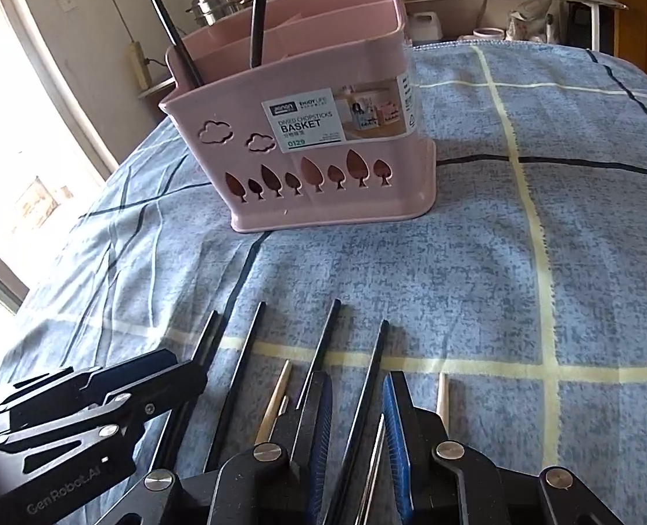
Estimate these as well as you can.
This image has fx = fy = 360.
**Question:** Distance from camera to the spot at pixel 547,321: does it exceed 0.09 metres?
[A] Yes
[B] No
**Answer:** [A] Yes

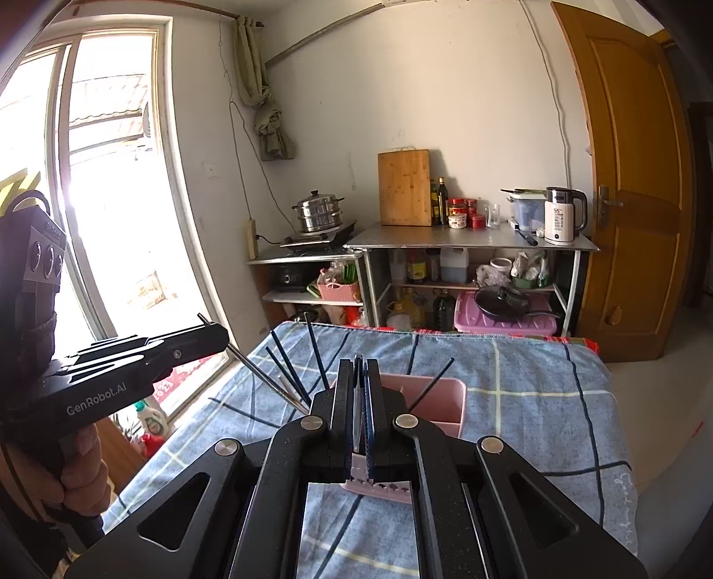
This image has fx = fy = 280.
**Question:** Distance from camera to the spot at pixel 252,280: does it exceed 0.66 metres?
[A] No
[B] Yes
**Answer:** [B] Yes

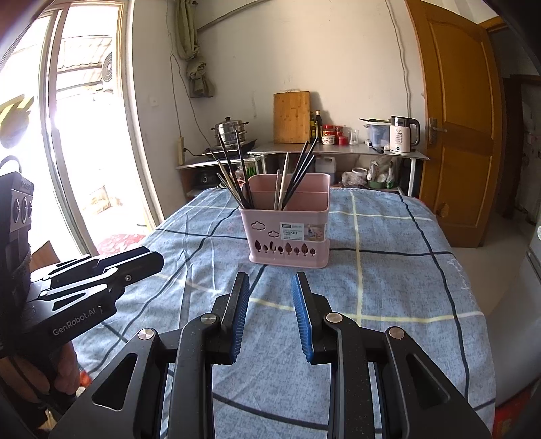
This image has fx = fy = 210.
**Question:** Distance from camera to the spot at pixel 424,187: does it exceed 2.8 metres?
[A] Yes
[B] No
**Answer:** [B] No

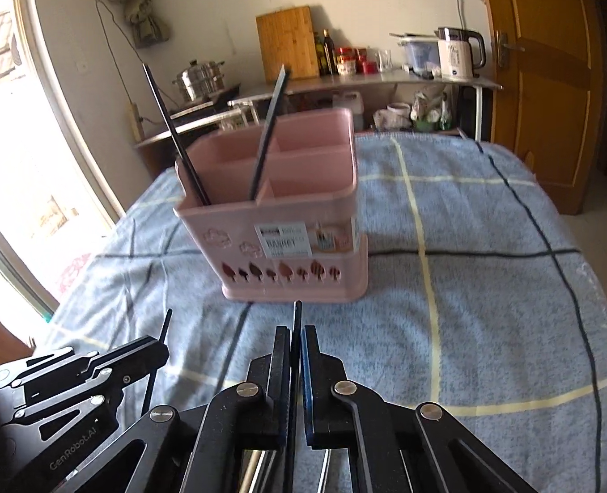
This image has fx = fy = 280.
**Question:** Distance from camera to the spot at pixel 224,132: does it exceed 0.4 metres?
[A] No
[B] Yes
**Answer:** [A] No

